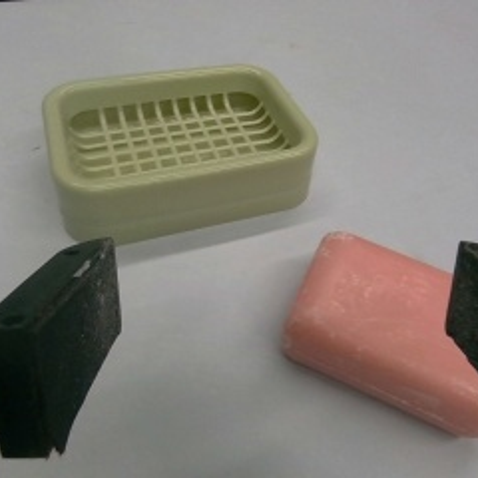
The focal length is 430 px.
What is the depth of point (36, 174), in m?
0.22
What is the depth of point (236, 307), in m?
0.18
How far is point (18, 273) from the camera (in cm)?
18.0
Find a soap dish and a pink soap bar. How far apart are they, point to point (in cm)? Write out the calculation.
Soap dish: at (184, 146), depth ≈ 21.8 cm
Pink soap bar: at (365, 333), depth ≈ 14.4 cm
Gap across the image ≈ 10.5 cm
Depth gap = 21.8 - 14.4 = 7.4 cm
Distance = sqrt(gap across the image^2 + depth gap^2) = sqrt(10.5^2 + 7.4^2) = 12.8 cm
